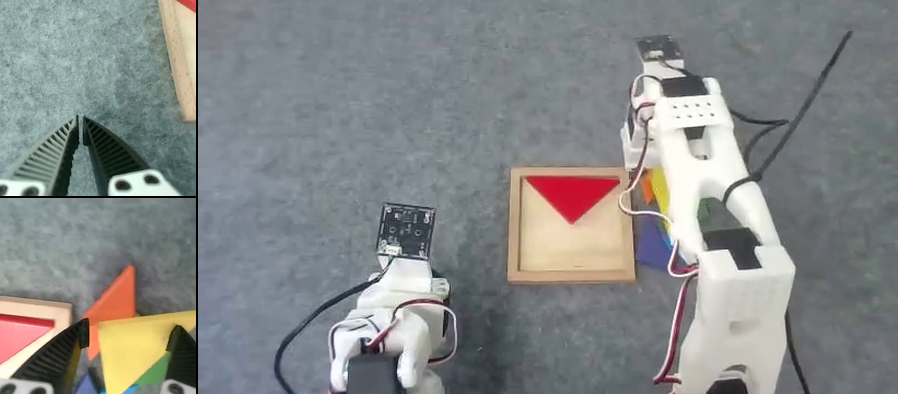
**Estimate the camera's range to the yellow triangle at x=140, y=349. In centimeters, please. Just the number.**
12.8

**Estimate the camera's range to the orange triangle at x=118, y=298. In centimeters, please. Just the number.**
12.4

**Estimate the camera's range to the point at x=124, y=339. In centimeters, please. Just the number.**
12.5

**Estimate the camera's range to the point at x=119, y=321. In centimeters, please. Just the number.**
12.5

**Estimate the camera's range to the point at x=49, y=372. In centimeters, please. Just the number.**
8.2

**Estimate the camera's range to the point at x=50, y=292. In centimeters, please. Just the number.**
13.4

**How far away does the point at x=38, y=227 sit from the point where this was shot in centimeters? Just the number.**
12.0

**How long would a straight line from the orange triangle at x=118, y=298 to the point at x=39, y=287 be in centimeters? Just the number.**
5.6

